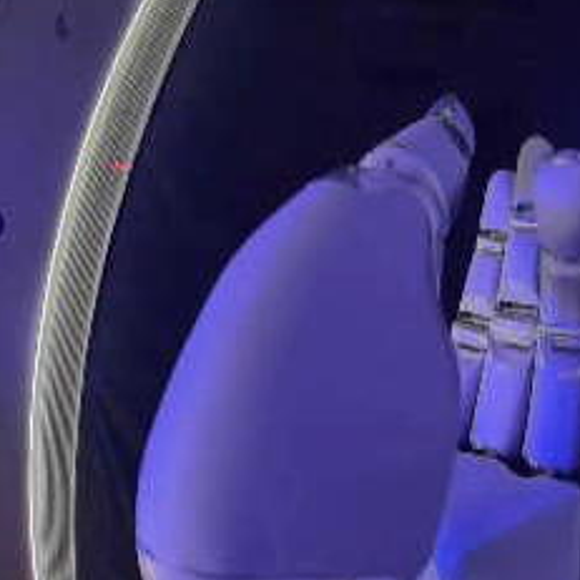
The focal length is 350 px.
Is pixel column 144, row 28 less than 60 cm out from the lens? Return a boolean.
False

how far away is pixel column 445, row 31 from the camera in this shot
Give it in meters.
0.685

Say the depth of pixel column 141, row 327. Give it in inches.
51.9

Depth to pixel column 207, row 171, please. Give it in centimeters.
117.7

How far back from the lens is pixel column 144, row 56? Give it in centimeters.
151.3

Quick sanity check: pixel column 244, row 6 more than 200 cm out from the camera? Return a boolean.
False

